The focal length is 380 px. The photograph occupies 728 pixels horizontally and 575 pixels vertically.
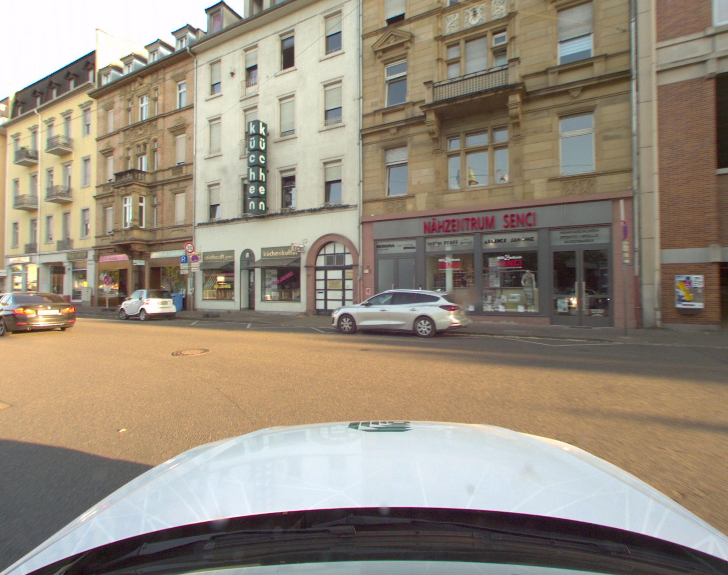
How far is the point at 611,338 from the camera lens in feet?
34.8

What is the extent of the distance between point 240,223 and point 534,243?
15.4m

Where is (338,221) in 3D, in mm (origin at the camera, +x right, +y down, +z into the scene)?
(-1219, -3137, 18178)

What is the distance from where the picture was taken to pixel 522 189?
1410cm

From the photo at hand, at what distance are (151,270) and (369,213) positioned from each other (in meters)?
16.7

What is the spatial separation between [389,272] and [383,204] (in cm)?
305

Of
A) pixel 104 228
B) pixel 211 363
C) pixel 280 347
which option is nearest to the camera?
pixel 211 363

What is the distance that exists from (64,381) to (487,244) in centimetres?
1337

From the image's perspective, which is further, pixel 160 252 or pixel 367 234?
pixel 160 252

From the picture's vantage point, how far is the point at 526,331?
40.1 feet

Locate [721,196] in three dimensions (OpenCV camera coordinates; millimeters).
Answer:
(11209, -2816, 11455)

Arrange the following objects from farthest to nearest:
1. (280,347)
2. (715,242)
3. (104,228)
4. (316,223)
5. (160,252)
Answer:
1. (104,228)
2. (160,252)
3. (316,223)
4. (715,242)
5. (280,347)

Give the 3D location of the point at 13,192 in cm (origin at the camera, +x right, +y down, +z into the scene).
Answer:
(-3289, -884, 3627)

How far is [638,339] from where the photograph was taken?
411 inches

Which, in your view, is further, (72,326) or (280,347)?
(72,326)

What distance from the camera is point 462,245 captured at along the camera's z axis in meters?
15.4

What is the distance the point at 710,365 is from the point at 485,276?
11.3m

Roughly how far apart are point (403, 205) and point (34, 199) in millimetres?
35211

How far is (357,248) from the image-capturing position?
17.6m

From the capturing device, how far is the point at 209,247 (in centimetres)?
2268

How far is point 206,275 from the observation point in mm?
22794

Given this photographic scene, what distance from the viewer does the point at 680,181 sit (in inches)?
466

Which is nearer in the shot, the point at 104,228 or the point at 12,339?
the point at 12,339
